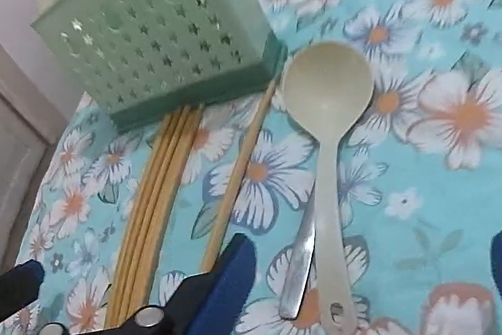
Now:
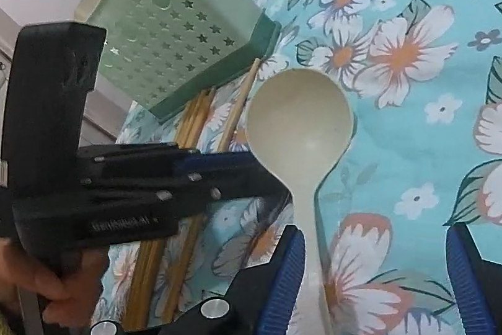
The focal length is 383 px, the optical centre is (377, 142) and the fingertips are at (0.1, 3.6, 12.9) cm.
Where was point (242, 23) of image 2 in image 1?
[254, 36]
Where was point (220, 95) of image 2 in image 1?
[213, 116]
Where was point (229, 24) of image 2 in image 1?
[244, 36]
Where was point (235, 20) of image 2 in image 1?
[249, 32]
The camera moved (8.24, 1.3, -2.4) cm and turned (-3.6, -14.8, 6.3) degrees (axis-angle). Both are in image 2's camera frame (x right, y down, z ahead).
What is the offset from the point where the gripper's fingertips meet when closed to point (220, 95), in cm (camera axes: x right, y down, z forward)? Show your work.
In image 1: (213, 116)
Lens distortion: significant, but it mostly cancels in the depth
Without the rotation = (213, 116) rotated by (3.6, 14.8, -6.3) degrees = (317, 106)
Shift in x = 317 - 220 = 97 px
Pixels from centre = 317 - 377 = -60 px
Depth = (focal length · move right - pixels from centre · move ahead) / shift = (383 · 8.24 - (-60) · (-2.4)) / 97 = (3155.92 - 144) / 97 = 3011.92 / 97 = 31.1 cm
Right of the camera ≈ -13.6 cm
Down from the camera ≈ -4.1 cm
From the fingertips = (right, down, depth) - fingertips = (-13.6, -4.1, 31.1) - (0.1, 3.6, 12.9) = (-13.7, -7.7, 18.2) cm
Is that point where the fingertips would close? no
